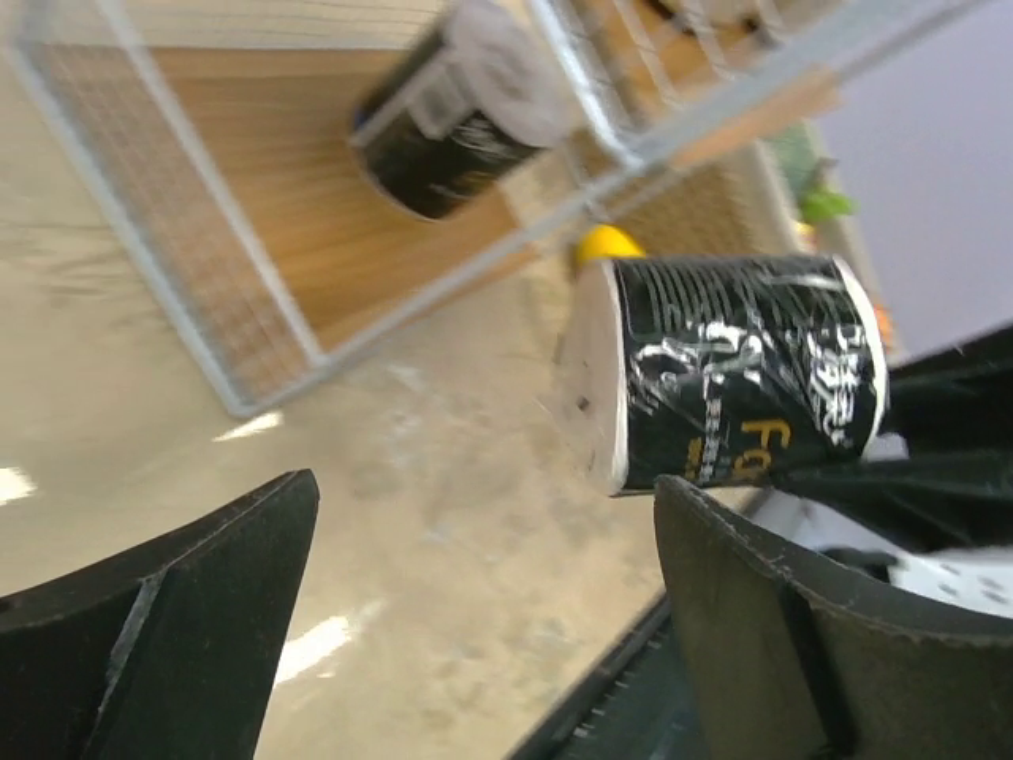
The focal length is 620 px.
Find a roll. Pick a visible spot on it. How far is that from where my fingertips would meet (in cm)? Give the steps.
Where the fingertips would meet: at (482, 487), depth ≈ 14.8 cm
Roll: at (708, 371), depth ≈ 22.1 cm
Forward = object depth - fingertip depth = 22.1 - 14.8 = 7.3 cm
Right of the fingertips ≈ 7.7 cm
Down from the fingertips ≈ -2.9 cm
Distance = √(forward² + right² + down²) = √(7.3² + 7.7² + (-2.9)²) = 11.0 cm
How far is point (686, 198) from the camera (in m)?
0.57
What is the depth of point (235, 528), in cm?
10.3
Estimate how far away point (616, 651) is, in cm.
46.6
